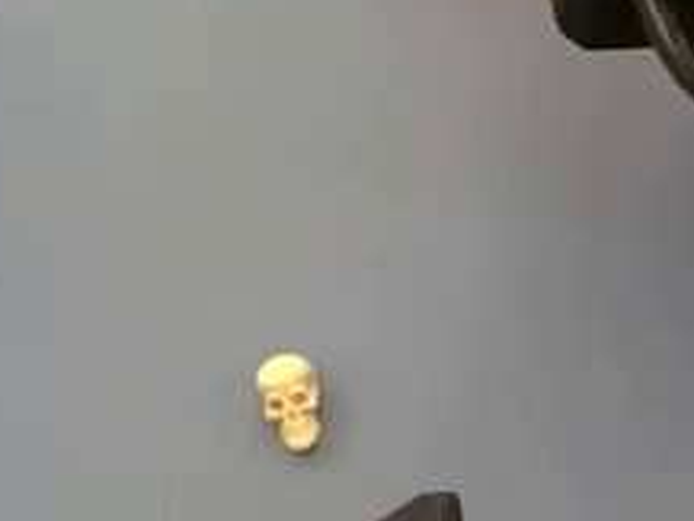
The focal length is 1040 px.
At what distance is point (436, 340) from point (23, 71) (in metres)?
0.17

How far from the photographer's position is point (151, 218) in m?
0.32

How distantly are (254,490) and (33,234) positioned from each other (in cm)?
10.8

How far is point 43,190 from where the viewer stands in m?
0.34

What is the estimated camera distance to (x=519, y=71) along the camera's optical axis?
325 mm

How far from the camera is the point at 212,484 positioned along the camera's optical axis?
0.889ft

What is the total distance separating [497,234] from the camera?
293 mm

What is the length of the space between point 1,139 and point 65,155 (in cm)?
2.2

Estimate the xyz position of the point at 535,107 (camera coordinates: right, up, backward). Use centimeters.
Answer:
(5.8, 4.7, -31.6)

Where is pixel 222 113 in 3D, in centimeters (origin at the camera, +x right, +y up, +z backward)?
(-3.4, 4.3, -34.0)

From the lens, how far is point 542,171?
30.3cm

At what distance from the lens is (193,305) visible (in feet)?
0.99

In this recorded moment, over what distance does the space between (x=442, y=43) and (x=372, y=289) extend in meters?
0.09

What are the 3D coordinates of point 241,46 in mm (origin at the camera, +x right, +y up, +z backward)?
(-30, 66, -354)

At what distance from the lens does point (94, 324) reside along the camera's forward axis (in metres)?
0.31

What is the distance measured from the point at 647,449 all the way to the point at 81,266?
0.547 feet

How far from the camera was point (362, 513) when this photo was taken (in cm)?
25.7

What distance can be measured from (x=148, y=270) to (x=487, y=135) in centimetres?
10.3
